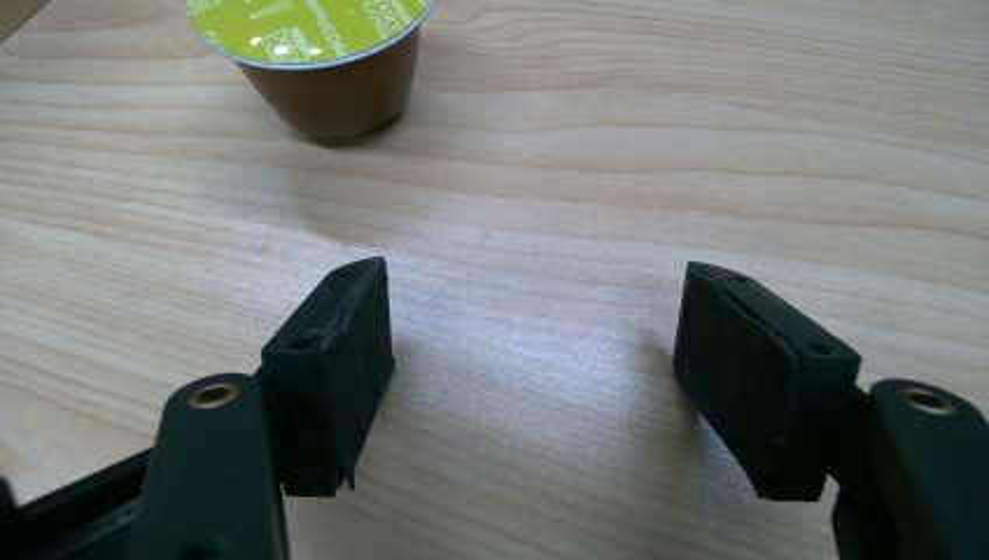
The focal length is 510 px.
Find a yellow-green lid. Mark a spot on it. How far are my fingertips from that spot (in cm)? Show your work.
Where the fingertips would meet: pixel (533, 318), depth ≈ 11.2 cm
Yellow-green lid: pixel (274, 33), depth ≈ 10.2 cm
Forward = object depth - fingertip depth = 10.2 - 11.2 = -1.0 cm
Right of the fingertips ≈ -5.3 cm
Down from the fingertips ≈ -5.8 cm
Total distance = √(forward² + right² + down²) = √((-1.0)² + (-5.3)² + (-5.8)²) = 7.9 cm
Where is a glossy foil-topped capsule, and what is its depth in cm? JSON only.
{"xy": [325, 52], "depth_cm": 10.0}
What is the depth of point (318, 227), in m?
0.123
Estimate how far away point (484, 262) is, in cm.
11.9
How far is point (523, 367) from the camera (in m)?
0.107
